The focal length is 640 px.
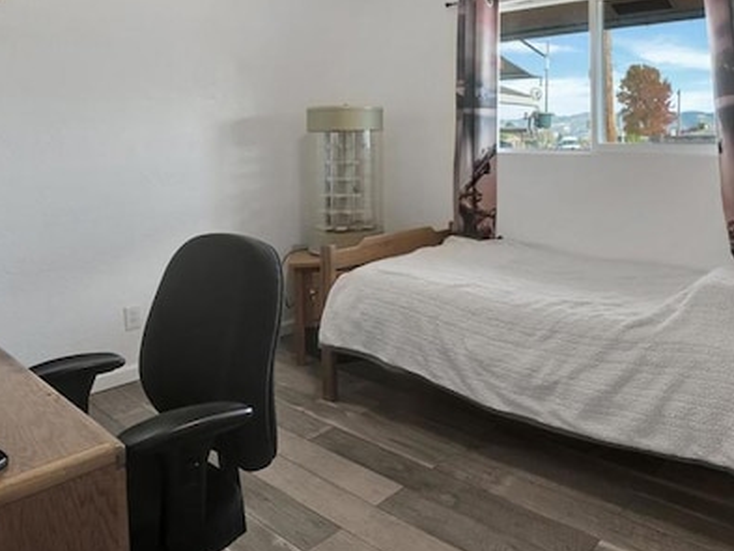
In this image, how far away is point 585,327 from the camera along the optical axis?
205cm

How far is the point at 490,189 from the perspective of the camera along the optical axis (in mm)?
3413

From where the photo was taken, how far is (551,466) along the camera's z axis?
2356mm

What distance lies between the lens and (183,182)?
344 cm

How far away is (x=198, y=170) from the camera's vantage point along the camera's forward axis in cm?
349

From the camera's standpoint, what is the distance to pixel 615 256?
119 inches

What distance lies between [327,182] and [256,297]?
2.40m

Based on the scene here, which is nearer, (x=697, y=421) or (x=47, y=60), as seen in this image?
(x=697, y=421)

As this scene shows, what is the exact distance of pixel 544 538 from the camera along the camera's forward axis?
1.91 metres

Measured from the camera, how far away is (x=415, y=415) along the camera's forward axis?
113 inches

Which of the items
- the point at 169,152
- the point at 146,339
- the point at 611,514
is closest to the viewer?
the point at 146,339

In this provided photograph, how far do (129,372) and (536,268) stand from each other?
2.10 metres

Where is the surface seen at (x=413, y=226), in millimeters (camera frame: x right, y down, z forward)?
(296, -300, 3933)

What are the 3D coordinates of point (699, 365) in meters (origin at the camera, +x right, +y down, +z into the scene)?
(0.96, 0.26, 1.77)

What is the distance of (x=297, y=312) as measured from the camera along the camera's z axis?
3522 mm

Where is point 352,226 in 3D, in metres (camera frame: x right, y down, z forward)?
(-0.08, -0.28, 3.75)

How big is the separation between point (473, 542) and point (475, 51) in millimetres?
2451

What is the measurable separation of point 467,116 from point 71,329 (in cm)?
223

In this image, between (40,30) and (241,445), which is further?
(40,30)

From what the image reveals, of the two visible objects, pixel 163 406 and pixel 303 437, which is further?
pixel 303 437

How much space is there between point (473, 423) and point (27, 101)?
238 cm

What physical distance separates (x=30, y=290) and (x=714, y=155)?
308 cm

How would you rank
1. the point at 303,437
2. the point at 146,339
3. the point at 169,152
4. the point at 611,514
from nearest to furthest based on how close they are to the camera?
the point at 146,339
the point at 611,514
the point at 303,437
the point at 169,152
